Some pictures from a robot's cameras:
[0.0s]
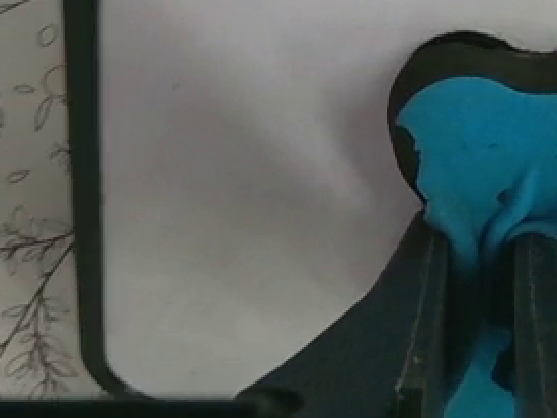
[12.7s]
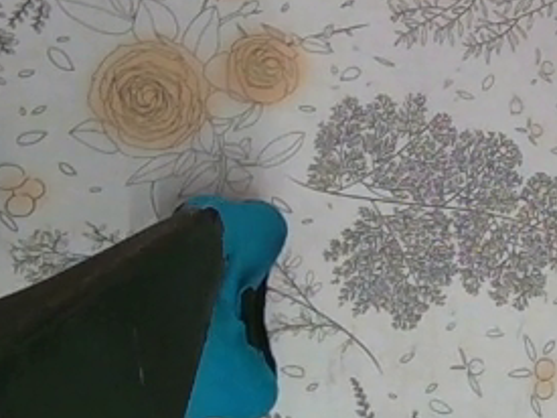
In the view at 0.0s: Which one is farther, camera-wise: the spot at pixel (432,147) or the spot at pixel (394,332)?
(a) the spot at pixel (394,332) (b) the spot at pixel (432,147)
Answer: b
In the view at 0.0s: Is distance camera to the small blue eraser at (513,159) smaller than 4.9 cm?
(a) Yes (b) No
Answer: b
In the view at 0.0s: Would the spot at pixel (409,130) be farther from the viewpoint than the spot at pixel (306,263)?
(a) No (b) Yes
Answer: a
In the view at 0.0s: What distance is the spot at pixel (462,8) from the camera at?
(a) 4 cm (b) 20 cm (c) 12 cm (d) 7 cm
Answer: c
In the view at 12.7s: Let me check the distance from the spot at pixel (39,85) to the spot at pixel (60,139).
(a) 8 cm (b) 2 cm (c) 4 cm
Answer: b
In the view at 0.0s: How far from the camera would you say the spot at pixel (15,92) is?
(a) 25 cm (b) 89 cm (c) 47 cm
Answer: a
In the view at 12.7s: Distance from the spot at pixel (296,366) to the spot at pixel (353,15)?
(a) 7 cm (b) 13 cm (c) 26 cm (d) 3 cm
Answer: b
